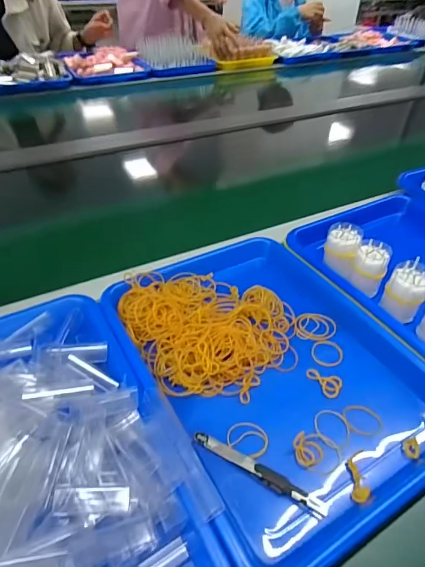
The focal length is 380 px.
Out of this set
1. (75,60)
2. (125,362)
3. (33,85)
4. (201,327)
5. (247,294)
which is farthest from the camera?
(75,60)

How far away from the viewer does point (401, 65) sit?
1580mm

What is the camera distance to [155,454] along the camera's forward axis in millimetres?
290

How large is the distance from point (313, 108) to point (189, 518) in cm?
195.7

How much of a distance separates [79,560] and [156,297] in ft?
0.811

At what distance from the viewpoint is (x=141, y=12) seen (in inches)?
49.34

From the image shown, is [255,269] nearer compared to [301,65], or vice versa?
[255,269]

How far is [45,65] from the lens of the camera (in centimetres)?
107.9

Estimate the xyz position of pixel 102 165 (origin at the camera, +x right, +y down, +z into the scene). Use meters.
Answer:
(-0.477, -0.514, 1.675)

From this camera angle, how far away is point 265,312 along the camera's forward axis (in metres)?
0.428

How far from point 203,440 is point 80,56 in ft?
4.184

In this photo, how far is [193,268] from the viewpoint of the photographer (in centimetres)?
49.0

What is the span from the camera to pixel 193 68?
4.060 feet

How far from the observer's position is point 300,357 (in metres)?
0.406

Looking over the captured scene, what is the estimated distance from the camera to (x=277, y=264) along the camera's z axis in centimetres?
50.5

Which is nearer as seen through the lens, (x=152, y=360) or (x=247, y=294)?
(x=152, y=360)

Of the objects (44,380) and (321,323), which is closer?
(44,380)

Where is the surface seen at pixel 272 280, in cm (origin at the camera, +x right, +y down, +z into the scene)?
(7.8, -0.4, 50.1)

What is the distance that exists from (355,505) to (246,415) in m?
0.113

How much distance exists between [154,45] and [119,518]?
1.445 m

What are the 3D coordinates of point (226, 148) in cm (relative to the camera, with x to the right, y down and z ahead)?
(9.8, -98.1, 278.7)

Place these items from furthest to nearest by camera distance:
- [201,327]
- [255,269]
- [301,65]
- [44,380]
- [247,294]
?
[301,65] > [255,269] > [247,294] > [201,327] > [44,380]

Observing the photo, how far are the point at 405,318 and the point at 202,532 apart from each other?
308 mm
